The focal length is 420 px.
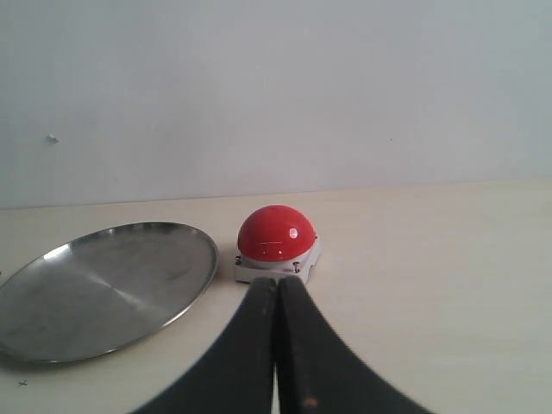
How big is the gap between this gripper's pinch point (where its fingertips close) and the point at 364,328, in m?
0.314

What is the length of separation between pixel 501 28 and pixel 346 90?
214mm

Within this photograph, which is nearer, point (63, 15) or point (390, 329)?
point (390, 329)

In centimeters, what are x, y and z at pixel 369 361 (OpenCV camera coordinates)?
(8.1, 14.8, 36.9)

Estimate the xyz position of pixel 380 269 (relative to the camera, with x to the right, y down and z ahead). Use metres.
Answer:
(0.120, 0.091, 0.486)

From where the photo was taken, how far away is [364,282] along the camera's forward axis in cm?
46.7

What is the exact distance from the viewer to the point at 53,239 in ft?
2.134

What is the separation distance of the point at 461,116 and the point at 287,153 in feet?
0.860

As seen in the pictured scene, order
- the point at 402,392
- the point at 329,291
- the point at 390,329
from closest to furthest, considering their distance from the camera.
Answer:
the point at 402,392 < the point at 390,329 < the point at 329,291

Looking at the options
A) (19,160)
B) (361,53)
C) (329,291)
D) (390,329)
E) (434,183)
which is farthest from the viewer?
(19,160)

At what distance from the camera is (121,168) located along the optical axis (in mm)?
728

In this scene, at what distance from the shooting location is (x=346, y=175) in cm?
68.9

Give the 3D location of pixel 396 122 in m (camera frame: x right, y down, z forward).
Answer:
(0.182, -0.102, 0.639)

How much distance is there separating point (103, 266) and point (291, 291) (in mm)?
503

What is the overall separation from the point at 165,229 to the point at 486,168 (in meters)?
0.492

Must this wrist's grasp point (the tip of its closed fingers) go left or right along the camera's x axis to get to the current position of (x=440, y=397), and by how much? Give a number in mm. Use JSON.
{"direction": "right", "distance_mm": 128}

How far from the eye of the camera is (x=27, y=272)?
534 mm

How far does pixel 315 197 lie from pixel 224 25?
0.290 m

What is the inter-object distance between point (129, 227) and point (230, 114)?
22.6cm

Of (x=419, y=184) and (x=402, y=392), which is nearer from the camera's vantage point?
(x=402, y=392)

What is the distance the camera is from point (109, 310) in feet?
1.538

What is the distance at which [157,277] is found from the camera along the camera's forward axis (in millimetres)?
519

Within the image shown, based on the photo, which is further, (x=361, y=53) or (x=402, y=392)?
(x=361, y=53)

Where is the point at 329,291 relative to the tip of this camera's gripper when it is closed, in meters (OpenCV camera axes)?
(0.060, 0.077, 0.339)

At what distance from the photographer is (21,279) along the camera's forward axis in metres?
0.524

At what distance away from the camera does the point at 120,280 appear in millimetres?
519

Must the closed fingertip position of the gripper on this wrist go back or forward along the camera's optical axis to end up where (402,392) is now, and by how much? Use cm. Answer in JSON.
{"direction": "forward", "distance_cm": 21.9}
